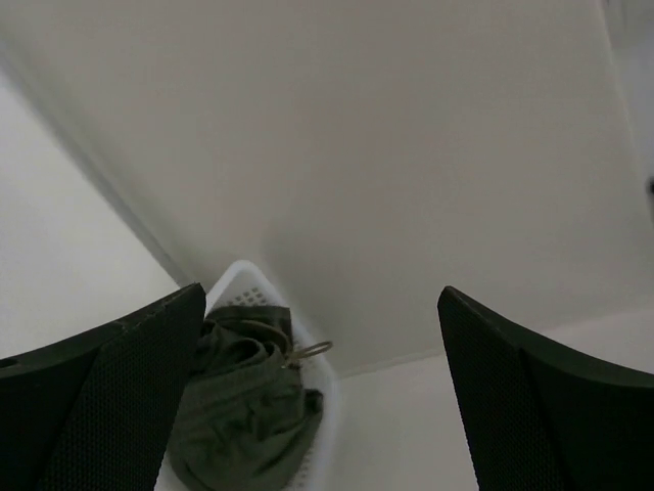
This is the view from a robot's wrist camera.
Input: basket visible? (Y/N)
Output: Y
